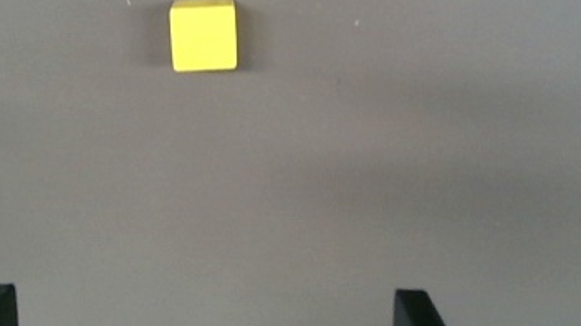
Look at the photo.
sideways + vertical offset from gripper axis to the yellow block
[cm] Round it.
2 centimetres to the left, 5 centimetres up.

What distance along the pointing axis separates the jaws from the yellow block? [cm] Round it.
33 centimetres.

